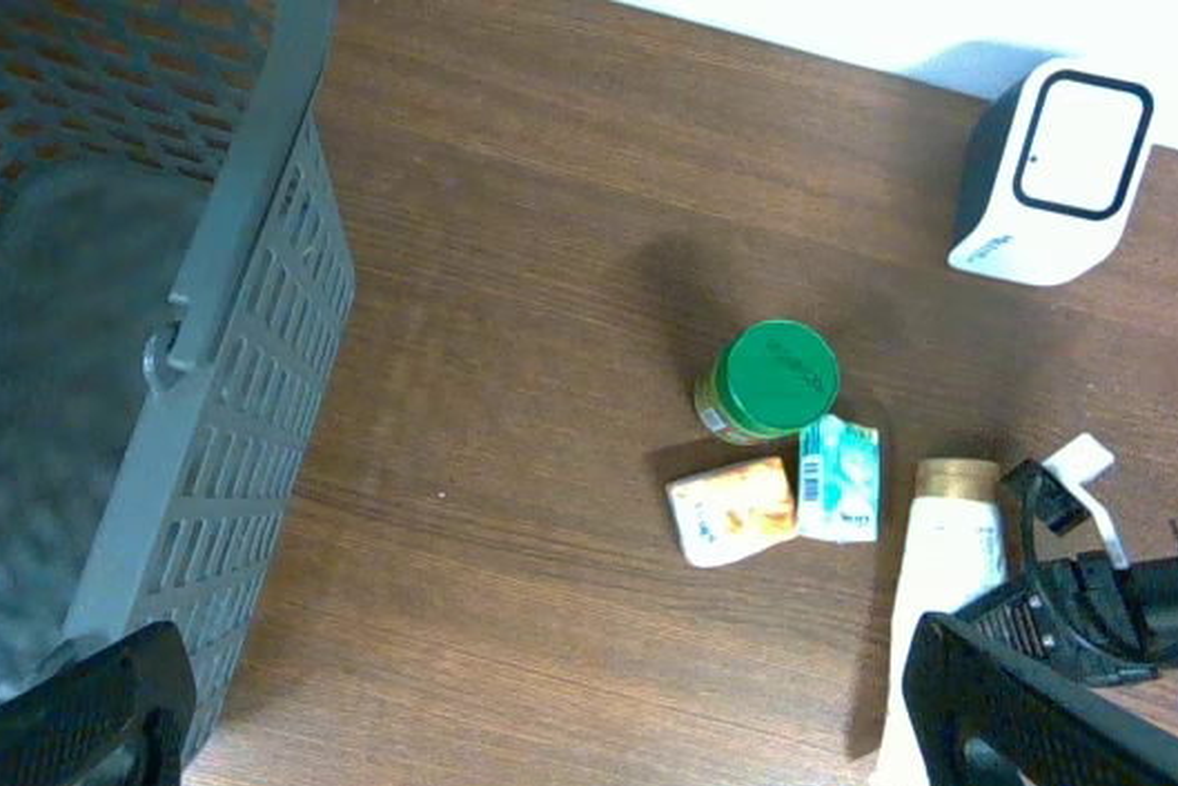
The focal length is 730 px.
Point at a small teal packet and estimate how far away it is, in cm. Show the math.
Location: (836, 511)
Endpoints: (839, 419), (839, 542)
Apparent size = 542 - 419 = 123 px
Actual size ≈ 7.8 cm
Depth = focal length · actual size / apparent size = 730 · 7.8 / 123 = 46.3 cm
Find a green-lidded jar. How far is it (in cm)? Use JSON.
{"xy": [767, 390], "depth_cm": 42.0}
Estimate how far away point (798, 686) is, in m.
0.474
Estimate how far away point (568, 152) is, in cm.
53.0
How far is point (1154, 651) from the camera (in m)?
0.372
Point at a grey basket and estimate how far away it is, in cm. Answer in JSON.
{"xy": [99, 270], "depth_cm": 48.4}
